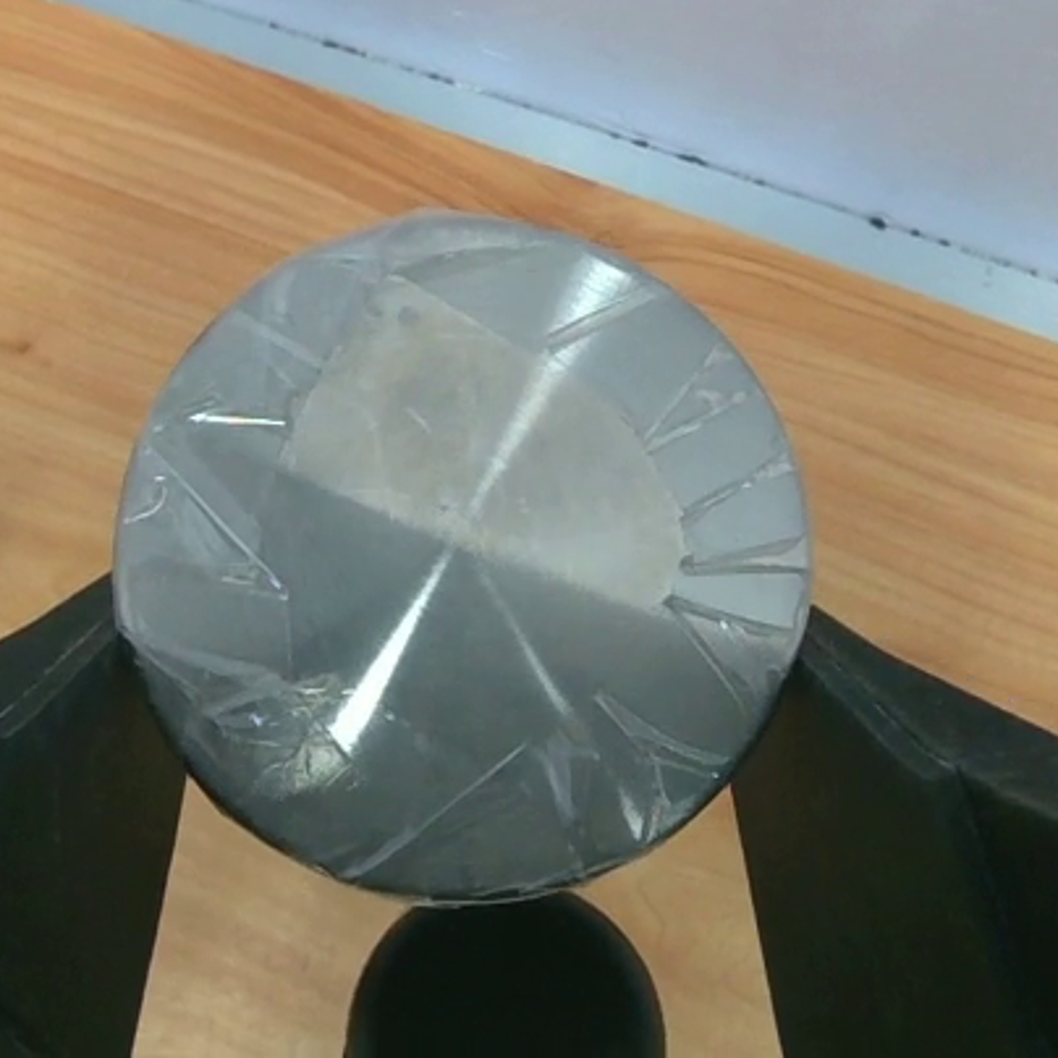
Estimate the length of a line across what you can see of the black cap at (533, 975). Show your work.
Physical size ≈ 3.8 cm
Edge pixels: (360, 975), (650, 975)
Size in the image = 650 - 360 = 290 px
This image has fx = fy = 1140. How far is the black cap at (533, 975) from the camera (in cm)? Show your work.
Distance from the camera = focal length × physical size / size in the image = 1140 × 3.8 / 290 = 14.9 cm
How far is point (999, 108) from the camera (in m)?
0.247
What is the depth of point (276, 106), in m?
0.298
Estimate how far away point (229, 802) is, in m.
0.104
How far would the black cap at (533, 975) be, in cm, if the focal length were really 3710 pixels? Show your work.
Distance from the camera = focal length × physical size / size in the image = 3710 × 3.8 / 290 = 48.6 cm
